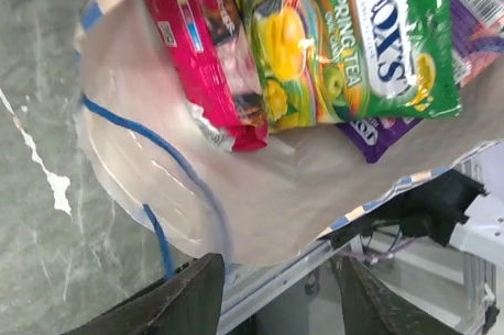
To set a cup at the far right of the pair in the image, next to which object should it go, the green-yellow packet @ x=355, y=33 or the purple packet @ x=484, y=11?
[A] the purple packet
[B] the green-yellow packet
A
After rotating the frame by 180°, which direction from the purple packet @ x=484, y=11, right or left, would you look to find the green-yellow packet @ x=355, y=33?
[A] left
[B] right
B
